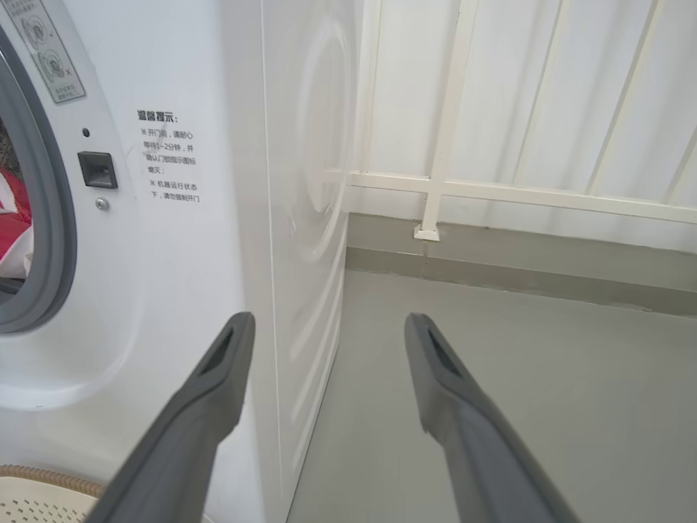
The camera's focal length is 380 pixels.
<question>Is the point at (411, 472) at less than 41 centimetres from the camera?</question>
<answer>no</answer>
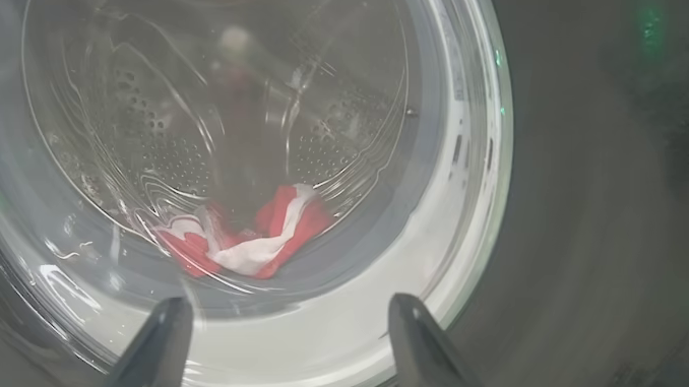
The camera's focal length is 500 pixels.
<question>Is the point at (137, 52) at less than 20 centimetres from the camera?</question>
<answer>no</answer>
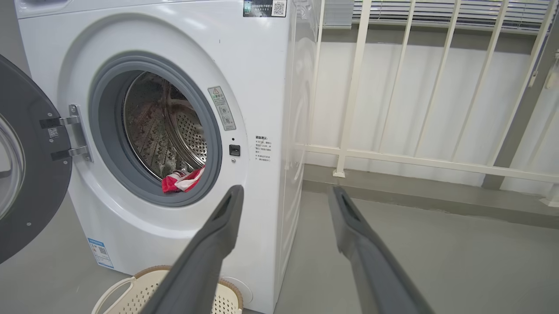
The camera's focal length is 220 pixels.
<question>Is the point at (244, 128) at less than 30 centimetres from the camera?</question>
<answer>no</answer>
